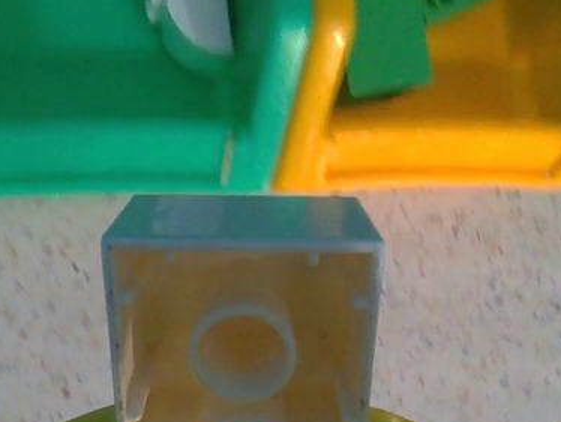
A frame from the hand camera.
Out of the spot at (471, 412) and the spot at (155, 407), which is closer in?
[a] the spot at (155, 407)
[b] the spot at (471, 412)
[a]
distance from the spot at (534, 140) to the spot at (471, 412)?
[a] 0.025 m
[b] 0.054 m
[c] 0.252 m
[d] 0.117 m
[d]
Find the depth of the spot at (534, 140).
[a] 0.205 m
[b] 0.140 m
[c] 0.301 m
[a]
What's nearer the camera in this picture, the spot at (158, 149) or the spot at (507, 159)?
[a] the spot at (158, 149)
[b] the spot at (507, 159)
[a]
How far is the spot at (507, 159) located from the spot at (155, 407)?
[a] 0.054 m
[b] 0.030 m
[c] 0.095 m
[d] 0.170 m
[d]
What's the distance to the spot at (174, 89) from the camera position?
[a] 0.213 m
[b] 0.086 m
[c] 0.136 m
[a]
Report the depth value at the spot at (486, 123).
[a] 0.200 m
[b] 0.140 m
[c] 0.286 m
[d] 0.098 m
[a]
